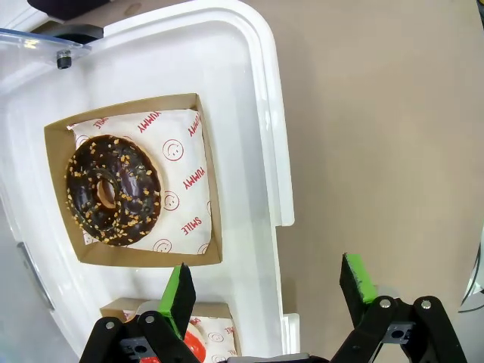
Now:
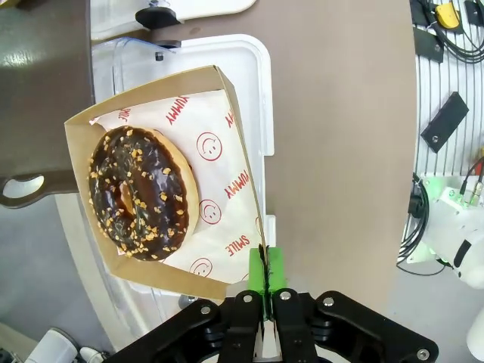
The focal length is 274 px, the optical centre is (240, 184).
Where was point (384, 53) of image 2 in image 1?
[449, 31]
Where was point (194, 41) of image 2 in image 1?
[127, 22]
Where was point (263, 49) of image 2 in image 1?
[258, 21]
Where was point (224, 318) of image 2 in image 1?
on the gripper
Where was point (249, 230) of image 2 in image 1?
moved
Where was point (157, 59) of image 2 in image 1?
[60, 64]
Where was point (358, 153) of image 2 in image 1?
[424, 197]
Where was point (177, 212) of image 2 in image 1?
moved
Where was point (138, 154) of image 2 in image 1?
moved
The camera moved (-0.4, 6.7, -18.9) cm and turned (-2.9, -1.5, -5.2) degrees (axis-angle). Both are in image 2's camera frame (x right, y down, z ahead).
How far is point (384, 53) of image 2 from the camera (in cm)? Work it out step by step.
In image 1: (449, 31)
Lens distortion: too large to triangulate
Depth ≈ 35.6 cm
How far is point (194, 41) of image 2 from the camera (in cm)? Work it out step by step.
In image 1: (127, 22)
Lens distortion: too large to triangulate
Depth ≈ 35.7 cm
